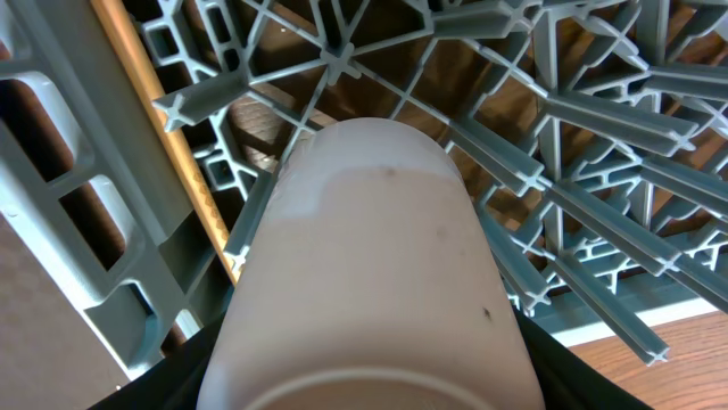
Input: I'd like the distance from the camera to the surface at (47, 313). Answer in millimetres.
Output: 243 mm
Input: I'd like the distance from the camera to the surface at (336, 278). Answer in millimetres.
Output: 64 mm
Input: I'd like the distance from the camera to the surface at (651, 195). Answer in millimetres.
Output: 219 mm
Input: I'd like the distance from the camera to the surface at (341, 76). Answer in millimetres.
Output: 196 mm
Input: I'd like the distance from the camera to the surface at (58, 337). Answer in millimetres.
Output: 252 mm
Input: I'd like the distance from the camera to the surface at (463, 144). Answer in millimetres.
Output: 180 mm
